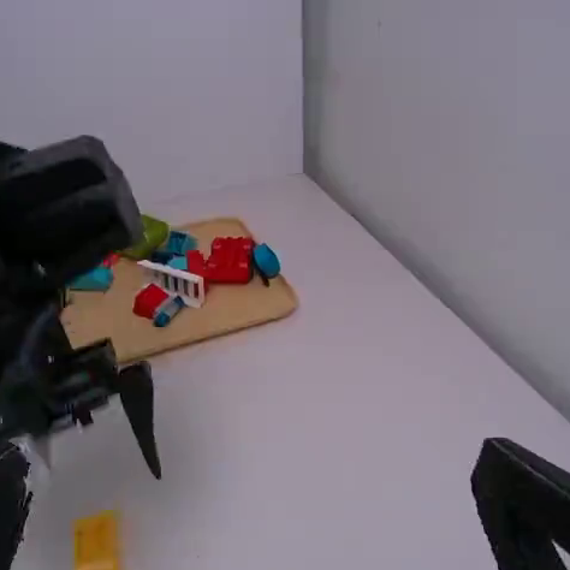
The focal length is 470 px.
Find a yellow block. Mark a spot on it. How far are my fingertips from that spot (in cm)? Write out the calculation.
Where the fingertips would meet: at (252, 467), depth ~ 9.5 cm
Yellow block: at (96, 532), depth ~ 36.1 cm
Ahead = object depth - fingertip depth = 36.1 - 9.5 = 26.6 cm
Right of the fingertips ~ -11.8 cm
Down from the fingertips ~ 14.9 cm
Distance = sqrt(ahead**2 + right**2 + down**2) = sqrt(26.6**2 + (-11.8)**2 + 14.9**2) = 32.7 cm
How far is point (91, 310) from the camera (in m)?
0.61
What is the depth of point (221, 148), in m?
0.85
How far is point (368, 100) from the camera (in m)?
0.68
